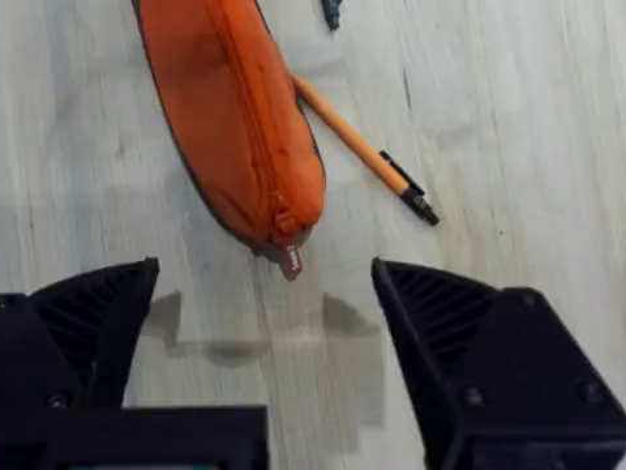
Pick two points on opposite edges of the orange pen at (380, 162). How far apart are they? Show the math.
True span: about 14.6 cm
Endpoints: (293, 75), (439, 221)
Apparent span = sqrt((439 - 293)^2 + (221 - 75)^2) = 206 px
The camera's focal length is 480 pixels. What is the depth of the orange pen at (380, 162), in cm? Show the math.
Depth = focal length * true span / apparent span = 480 * 14.6 / 206 = 34.0 cm
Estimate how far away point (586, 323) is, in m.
0.351
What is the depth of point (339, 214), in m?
0.338
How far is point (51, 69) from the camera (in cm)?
32.5
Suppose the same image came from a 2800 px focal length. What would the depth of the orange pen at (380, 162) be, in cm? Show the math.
Depth = focal length * true span / apparent span = 2800 * 14.6 / 206 = 198.4 cm
